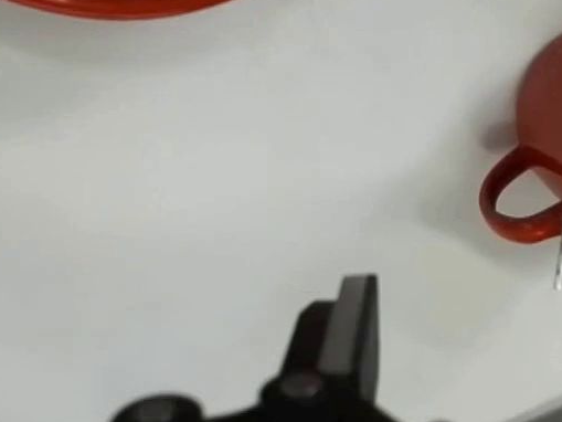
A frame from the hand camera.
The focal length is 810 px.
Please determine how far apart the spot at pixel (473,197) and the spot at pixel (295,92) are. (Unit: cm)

9.1 centimeters

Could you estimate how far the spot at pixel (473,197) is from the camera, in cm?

34.7 centimeters

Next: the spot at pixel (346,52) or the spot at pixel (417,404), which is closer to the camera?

the spot at pixel (346,52)

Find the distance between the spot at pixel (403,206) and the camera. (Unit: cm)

34.6 centimeters

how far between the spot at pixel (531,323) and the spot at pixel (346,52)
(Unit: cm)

16.3 centimeters

